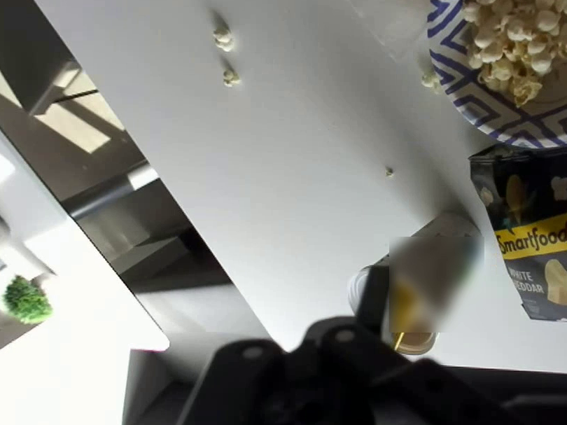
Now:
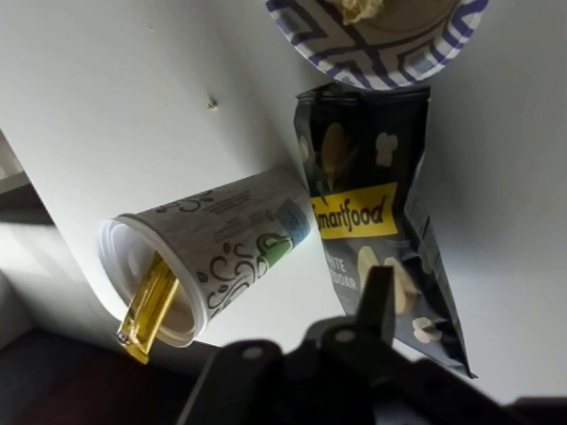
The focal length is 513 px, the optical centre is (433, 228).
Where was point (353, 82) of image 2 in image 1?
[527, 145]
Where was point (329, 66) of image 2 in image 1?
[507, 137]
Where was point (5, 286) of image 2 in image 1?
hidden
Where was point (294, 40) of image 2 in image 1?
[477, 123]
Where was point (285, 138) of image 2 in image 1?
[456, 189]
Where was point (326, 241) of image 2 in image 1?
[511, 260]
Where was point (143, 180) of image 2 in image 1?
[321, 237]
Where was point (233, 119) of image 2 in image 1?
[407, 181]
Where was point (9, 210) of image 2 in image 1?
[144, 281]
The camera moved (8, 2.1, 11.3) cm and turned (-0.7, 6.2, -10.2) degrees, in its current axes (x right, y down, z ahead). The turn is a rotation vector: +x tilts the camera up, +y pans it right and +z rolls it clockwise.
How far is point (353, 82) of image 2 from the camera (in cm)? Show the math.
Same point in image 1: (527, 145)
Lens distortion: small
Without the rotation = (527, 145) rotated by (0.7, -6.2, 10.2) degrees = (484, 153)
Shift in x = 484 - 353 = 131 px
Pixels from centre = 484 - 433 = 51 px
Depth = (focal length · move right - pixels from centre · move ahead) / shift = (513 · 8 - 51 · 11.3) / 131 = (4104 - 576.3) / 131 = 3527.7 / 131 = 26.9 cm
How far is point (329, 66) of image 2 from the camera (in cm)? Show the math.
Same point in image 1: (507, 137)
Lens distortion: small
Without the rotation = (507, 137) rotated by (0.7, -6.2, 10.2) degrees = (467, 141)
Shift in x = 467 - 329 = 138 px
Pixels from centre = 467 - 433 = 34 px
Depth = (focal length · move right - pixels from centre · move ahead) / shift = (513 · 8 - 34 · 11.3) / 138 = (4104 - 384.2) / 138 = 3719.8 / 138 = 27.0 cm
